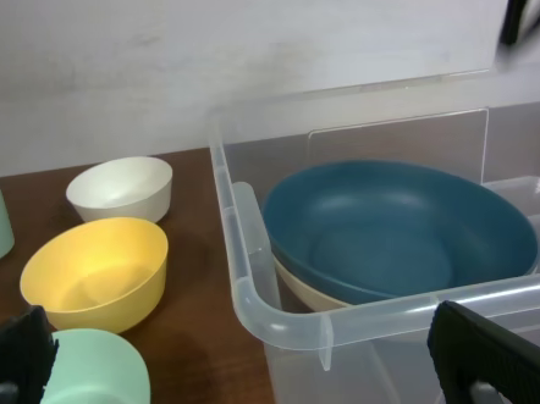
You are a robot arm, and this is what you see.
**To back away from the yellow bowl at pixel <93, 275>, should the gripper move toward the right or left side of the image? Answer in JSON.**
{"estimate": "right"}

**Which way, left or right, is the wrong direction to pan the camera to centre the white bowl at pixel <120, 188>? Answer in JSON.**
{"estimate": "right"}

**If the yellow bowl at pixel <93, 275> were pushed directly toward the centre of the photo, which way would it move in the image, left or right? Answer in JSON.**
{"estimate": "right"}

